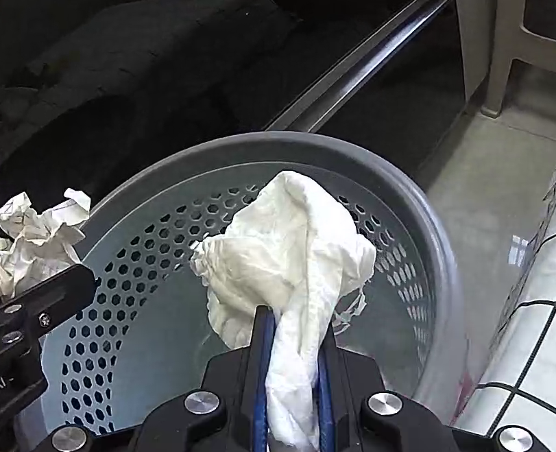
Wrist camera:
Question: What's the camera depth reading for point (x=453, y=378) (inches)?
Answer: 5.7

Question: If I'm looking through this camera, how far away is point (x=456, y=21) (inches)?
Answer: 24.9

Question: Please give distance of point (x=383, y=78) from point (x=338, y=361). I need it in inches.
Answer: 20.2

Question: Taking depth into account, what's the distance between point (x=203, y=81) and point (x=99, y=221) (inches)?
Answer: 5.8

